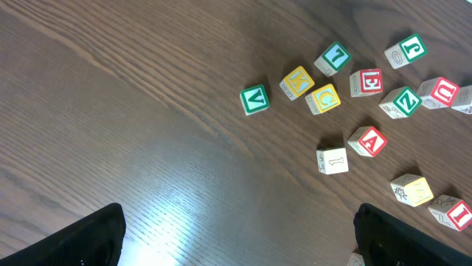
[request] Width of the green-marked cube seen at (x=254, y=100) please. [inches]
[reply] Around 1.3 in
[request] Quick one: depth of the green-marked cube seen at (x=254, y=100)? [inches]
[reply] Around 11.9 in
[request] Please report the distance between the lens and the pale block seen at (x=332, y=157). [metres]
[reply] Around 0.303 m
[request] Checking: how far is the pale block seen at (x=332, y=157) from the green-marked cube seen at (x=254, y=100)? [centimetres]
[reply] Around 12.2 cm
